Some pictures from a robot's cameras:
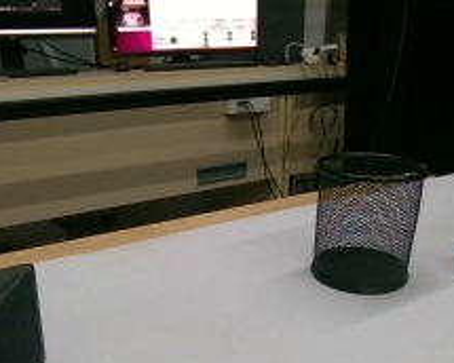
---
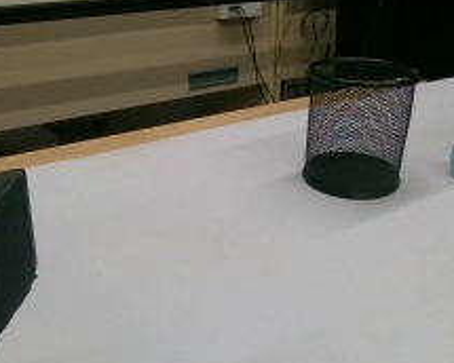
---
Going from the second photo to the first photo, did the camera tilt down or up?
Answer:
up
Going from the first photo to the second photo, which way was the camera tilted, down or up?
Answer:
down
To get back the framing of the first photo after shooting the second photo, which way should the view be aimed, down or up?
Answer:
up
